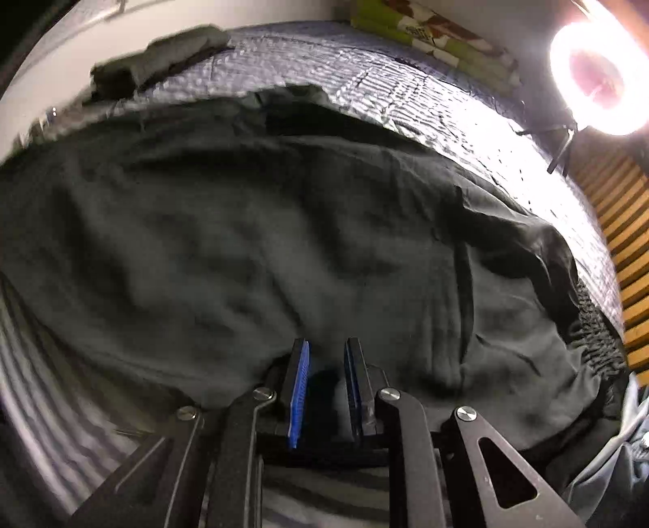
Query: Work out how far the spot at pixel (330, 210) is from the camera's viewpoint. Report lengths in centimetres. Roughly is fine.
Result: 15
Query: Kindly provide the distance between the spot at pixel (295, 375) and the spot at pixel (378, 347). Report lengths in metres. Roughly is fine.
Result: 0.05
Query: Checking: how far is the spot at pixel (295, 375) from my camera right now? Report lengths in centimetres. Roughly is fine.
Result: 8
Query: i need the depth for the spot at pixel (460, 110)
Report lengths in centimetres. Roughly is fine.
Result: 32
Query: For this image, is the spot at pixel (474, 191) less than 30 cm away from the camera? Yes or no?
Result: yes
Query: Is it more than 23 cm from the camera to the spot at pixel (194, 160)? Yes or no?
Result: no
